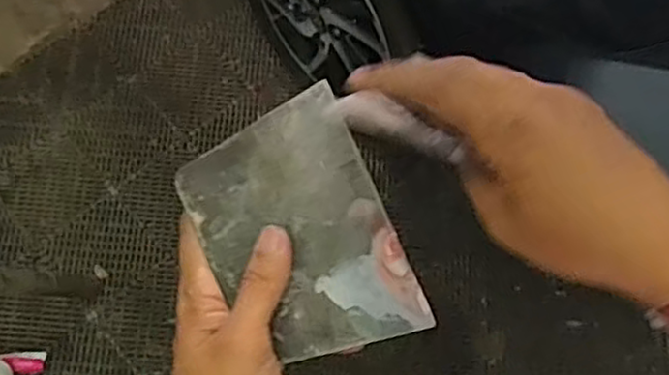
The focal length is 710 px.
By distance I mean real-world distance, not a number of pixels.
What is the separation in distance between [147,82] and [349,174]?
140.0 cm

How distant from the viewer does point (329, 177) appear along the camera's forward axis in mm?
395

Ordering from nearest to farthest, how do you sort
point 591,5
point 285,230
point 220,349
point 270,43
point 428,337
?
point 220,349 < point 285,230 < point 591,5 < point 428,337 < point 270,43

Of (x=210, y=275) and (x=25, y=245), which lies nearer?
(x=210, y=275)

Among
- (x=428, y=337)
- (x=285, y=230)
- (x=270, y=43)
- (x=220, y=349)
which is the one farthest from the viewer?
(x=270, y=43)

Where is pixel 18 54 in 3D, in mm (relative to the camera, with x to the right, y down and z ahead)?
(-758, -319, 1705)

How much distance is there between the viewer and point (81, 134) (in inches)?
63.77

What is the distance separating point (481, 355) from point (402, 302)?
1.178m

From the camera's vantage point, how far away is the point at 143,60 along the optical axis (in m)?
1.721

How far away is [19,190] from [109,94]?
30.9 centimetres

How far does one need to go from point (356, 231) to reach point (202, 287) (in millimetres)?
89

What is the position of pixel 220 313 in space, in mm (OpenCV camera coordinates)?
(-59, 65, 363)

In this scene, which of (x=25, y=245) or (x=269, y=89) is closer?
(x=25, y=245)

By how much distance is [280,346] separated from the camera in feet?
1.241

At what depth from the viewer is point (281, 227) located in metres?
0.376

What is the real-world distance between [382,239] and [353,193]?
0.097 feet

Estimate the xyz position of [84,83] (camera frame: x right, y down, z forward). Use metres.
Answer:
(-0.590, -0.245, 1.679)

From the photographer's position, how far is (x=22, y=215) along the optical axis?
153.3 cm

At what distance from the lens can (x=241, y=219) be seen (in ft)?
1.253

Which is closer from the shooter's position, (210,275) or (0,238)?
(210,275)

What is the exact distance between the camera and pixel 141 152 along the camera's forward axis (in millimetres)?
1624

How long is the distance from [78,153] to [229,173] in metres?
1.319

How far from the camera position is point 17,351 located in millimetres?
1412
